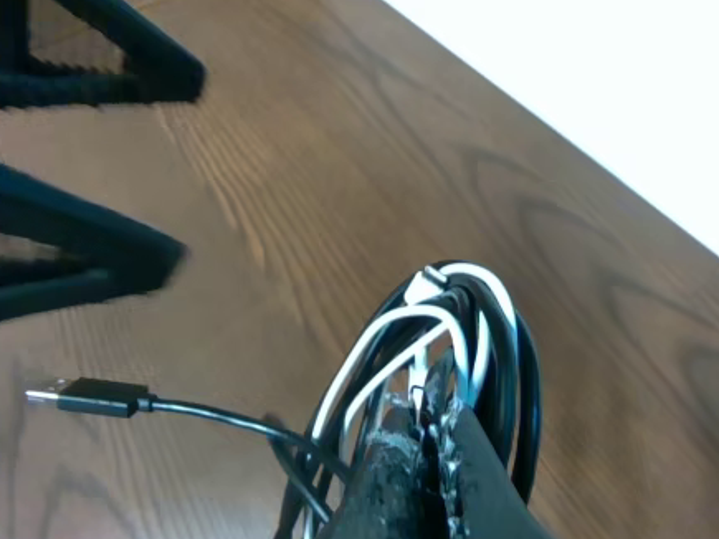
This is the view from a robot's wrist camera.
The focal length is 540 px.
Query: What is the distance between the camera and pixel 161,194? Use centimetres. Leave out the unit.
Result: 59.8
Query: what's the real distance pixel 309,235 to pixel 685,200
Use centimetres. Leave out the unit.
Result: 36.4
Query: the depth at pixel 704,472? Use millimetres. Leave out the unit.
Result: 376
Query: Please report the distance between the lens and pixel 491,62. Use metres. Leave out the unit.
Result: 0.621
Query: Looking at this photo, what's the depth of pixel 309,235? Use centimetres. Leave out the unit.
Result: 54.4
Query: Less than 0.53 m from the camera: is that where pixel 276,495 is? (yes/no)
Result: Yes.
